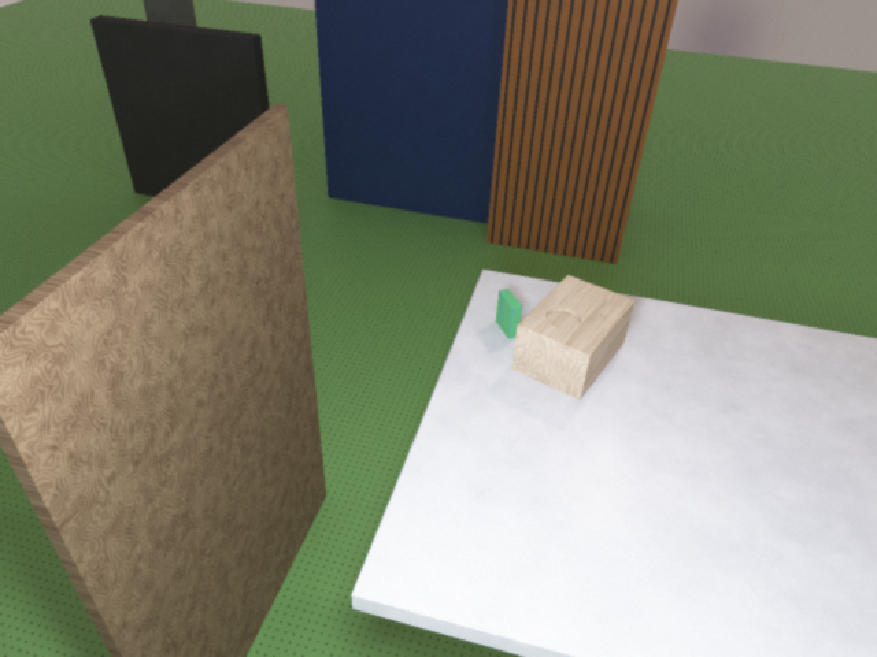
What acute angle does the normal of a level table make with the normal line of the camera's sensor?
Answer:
roughly 52°
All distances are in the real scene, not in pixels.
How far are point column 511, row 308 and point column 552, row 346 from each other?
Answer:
roughly 109 mm
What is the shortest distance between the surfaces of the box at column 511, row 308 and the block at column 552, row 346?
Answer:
roughly 27 mm
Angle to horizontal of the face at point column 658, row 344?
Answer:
roughly 0°
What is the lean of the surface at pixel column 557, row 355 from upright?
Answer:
roughly 0°
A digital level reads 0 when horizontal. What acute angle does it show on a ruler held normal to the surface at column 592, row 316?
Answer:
roughly 90°
